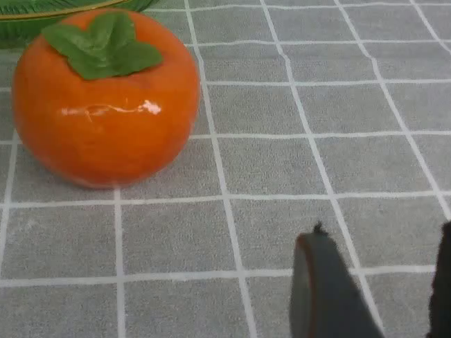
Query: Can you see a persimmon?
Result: Yes
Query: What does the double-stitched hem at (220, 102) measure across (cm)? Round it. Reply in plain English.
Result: I can't spot any double-stitched hem.
